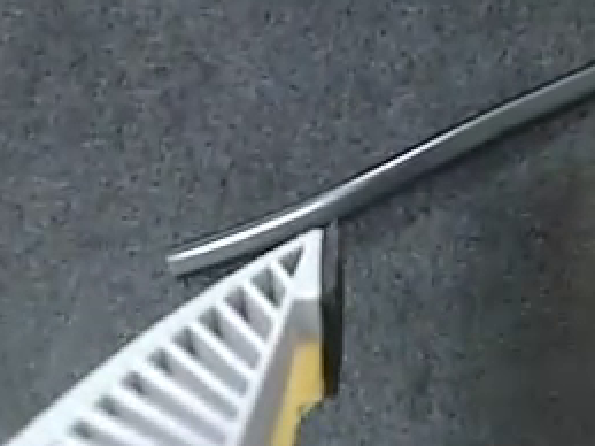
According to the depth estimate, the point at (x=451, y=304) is sixteen centimetres from the camera.
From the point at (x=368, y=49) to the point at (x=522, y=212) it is three centimetres.
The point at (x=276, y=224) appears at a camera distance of sixteen centimetres.
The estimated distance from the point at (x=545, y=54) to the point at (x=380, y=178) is three centimetres.
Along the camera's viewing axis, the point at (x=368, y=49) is sixteen centimetres out.
